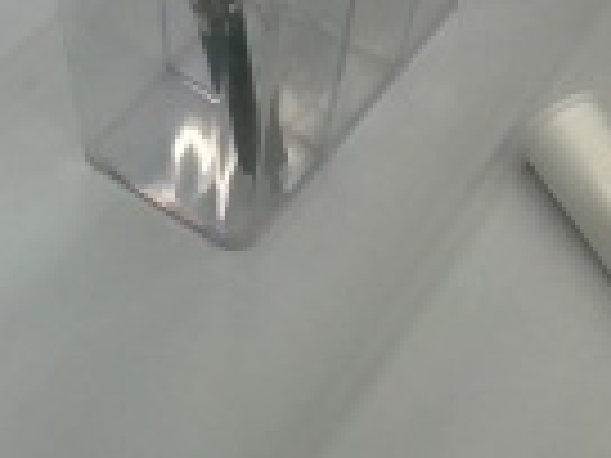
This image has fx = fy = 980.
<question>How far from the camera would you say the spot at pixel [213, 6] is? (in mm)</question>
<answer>Its depth is about 195 millimeters.</answer>
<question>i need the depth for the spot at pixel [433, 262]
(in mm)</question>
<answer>274 millimeters or so.</answer>
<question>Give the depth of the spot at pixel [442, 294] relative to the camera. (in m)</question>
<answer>That's 0.269 meters.</answer>
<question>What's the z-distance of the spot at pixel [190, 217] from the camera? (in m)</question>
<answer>Approximately 0.272 meters.</answer>
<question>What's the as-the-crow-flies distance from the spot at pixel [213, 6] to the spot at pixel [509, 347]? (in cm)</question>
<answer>The distance is about 12.4 centimeters.</answer>
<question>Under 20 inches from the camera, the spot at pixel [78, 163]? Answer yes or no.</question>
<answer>Yes.</answer>
